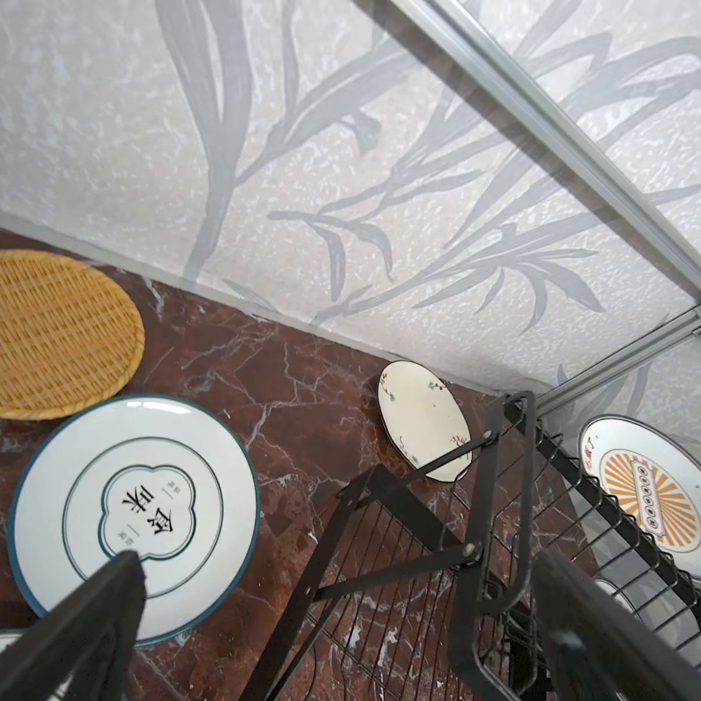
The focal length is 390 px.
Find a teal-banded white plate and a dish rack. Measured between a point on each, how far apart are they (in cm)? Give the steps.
Teal-banded white plate: pixel (139, 478), depth ≈ 36.7 cm
Dish rack: pixel (408, 619), depth ≈ 45.2 cm
Gap in the image plane ≈ 32.1 cm
Depth gap = 45.2 - 36.7 = 8.5 cm
Straight-line distance = sqrt(gap in the image plane^2 + depth gap^2) = sqrt(32.1^2 + 8.5^2) = 33.2 cm
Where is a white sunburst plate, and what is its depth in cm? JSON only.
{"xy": [658, 480], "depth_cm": 50.6}
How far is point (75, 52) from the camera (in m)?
0.35
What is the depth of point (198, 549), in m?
0.36
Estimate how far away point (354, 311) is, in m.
0.65
